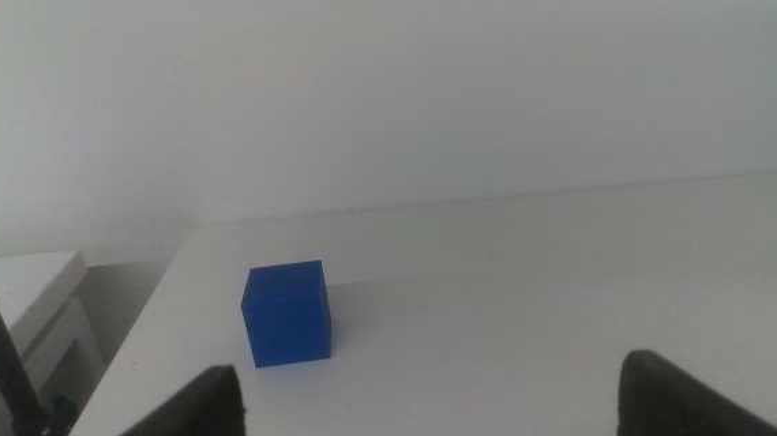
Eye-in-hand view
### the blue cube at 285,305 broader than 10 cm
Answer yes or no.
No

